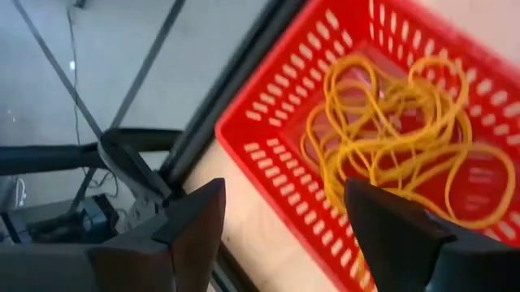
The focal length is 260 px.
**how much do i slide the jaws over and up or down so they're lined up on the red basket at (268, 105)
A: left 0.6cm and up 2.4cm B: left 0.6cm and down 2.4cm**
A

**After going 20cm forward, am I still short of the red basket at (268, 105)?
A: Yes B: No**
B

